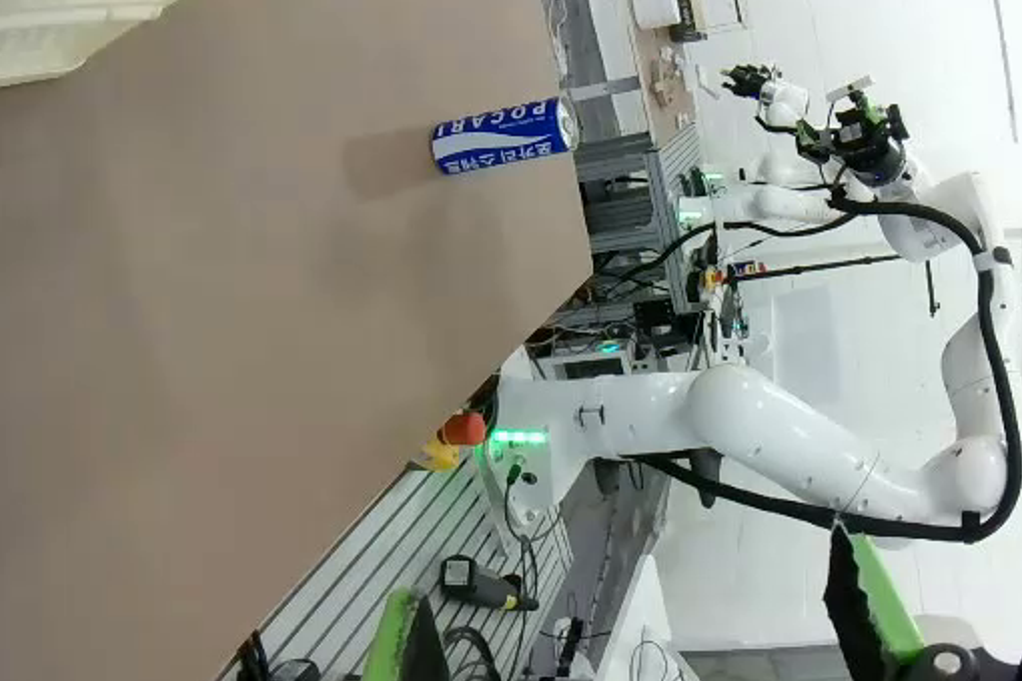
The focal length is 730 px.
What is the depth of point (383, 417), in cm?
55.6
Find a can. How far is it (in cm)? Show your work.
Pixel: (540, 129)
Edge pixels: (432, 150), (576, 121)
Size in pixels = sqrt((576 - 432)^2 + (150 - 121)^2) = 147 px
True size ≈ 13.7 cm
Distance from the camera = focal length * true size / size in pixels = 730 * 13.7 / 147 = 68.0 cm
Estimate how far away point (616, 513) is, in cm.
376.8
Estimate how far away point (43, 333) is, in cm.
27.7
